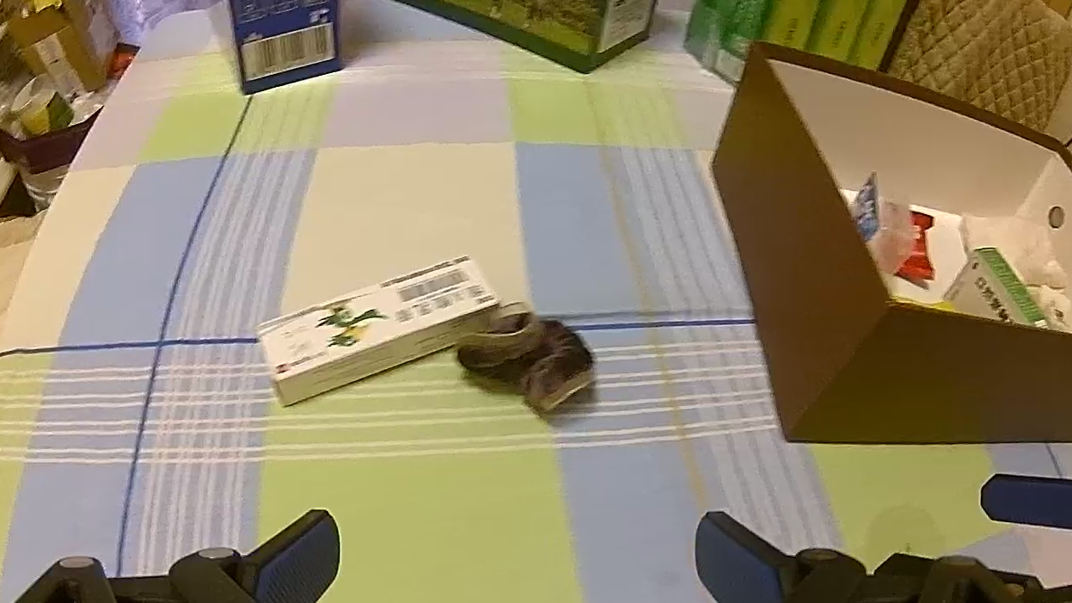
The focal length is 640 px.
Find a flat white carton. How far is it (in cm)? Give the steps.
Pixel: (378, 329)
Edge pixels: (268, 367), (491, 288)
Size in the image = sqrt((491 - 268)^2 + (367 - 288)^2) = 237 px
Real size: about 12.4 cm
Distance from the camera = focal length * real size / size in the image = 640 * 12.4 / 237 = 33.5 cm
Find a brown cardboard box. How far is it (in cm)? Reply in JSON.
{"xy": [940, 379], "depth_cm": 28.5}
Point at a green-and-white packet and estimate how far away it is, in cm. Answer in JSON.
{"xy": [995, 289], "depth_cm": 37.0}
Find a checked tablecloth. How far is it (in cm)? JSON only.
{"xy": [398, 500], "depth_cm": 29.8}
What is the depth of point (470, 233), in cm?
40.4
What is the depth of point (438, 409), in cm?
33.0
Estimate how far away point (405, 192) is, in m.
0.42
